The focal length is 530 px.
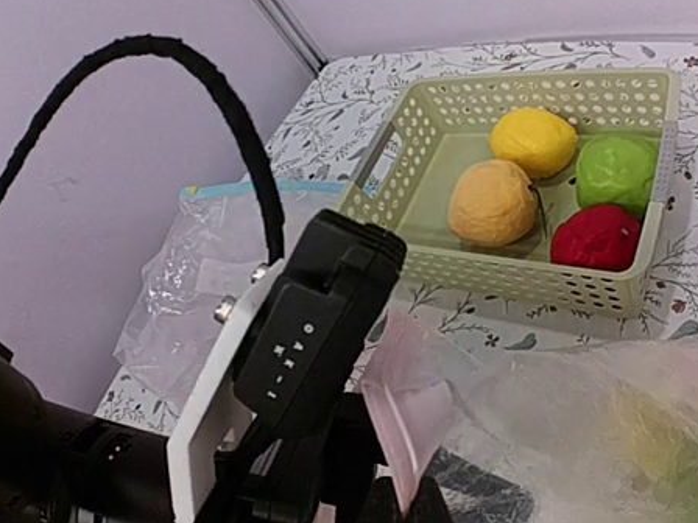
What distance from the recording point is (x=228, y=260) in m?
0.58

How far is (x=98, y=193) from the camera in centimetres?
70.9

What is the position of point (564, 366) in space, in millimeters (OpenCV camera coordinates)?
(166, 84, 386)

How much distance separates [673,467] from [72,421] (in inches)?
13.38

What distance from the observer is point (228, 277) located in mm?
568

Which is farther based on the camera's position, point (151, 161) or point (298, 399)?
point (151, 161)

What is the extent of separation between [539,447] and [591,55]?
1.465 ft

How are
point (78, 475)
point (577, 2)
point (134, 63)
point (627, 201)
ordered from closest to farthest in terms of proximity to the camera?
point (78, 475)
point (627, 201)
point (577, 2)
point (134, 63)

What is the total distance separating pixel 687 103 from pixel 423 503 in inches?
20.16

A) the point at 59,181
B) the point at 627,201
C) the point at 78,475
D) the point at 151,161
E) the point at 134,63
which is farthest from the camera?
the point at 151,161

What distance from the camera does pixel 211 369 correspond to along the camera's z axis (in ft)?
0.39

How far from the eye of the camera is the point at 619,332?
368 millimetres

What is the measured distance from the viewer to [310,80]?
0.95m

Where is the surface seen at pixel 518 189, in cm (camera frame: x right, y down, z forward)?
(13.9, -5.9, 42.0)

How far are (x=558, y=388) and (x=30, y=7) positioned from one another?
0.76m

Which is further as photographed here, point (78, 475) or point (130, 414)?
point (130, 414)

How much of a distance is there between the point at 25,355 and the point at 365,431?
2.217 feet

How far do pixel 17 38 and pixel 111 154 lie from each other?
0.22 meters

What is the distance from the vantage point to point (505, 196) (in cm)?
42.0

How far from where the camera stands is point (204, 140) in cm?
81.9

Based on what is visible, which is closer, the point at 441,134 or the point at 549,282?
the point at 549,282

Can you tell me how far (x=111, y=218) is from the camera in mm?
731

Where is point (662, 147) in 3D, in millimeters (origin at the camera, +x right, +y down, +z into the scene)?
(229, -82, 335)
